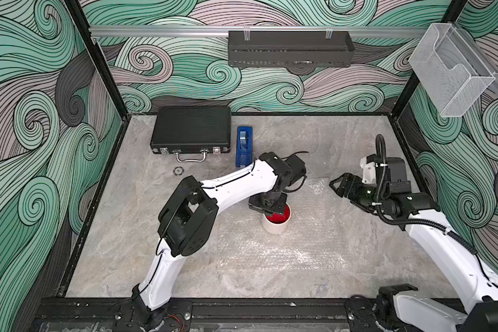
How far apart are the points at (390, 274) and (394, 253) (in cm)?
6.3
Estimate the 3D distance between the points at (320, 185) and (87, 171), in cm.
82.2
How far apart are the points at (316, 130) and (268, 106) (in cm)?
23.5
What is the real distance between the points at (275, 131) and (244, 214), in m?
0.392
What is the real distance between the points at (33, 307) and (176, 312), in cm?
37.5
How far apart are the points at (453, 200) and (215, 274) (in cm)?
80.2
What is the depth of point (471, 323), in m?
0.413
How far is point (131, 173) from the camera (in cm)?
105.2
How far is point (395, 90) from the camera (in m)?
1.187
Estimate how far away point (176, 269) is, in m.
0.583
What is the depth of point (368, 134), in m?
1.168
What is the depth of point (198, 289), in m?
0.797
